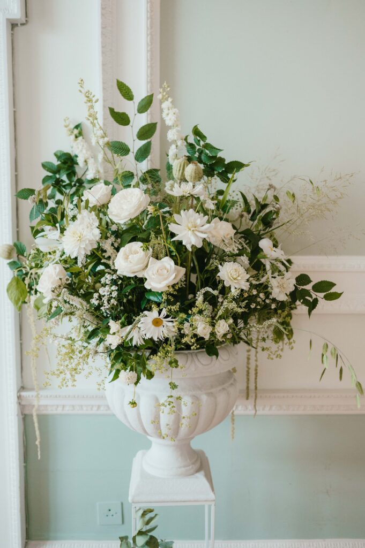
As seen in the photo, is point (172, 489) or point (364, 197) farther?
point (364, 197)

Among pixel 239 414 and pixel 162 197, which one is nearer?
pixel 162 197

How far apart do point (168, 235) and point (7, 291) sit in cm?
64

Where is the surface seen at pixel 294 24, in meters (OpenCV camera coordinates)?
(0.39, -0.88, 1.58)

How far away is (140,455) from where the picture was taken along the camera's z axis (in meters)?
1.53

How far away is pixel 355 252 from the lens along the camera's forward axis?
169 cm

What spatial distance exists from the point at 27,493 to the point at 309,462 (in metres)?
1.10

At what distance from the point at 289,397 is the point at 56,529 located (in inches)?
41.0

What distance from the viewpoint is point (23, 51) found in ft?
5.13

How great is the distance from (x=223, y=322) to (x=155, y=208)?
0.35m

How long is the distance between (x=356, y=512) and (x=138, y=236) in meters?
1.43

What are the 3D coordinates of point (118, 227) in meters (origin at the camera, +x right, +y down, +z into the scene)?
(-0.18, -0.14, 1.30)

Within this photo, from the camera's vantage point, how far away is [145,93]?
1.55 metres

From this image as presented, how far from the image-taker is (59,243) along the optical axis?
1366 millimetres

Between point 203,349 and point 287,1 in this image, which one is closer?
point 203,349

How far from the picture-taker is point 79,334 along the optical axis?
1279mm

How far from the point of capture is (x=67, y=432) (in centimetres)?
173

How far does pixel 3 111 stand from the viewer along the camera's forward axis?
5.06 ft

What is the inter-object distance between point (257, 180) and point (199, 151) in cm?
30

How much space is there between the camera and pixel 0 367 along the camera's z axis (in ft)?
5.47

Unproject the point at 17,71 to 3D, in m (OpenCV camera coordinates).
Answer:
(-0.58, -0.71, 1.57)
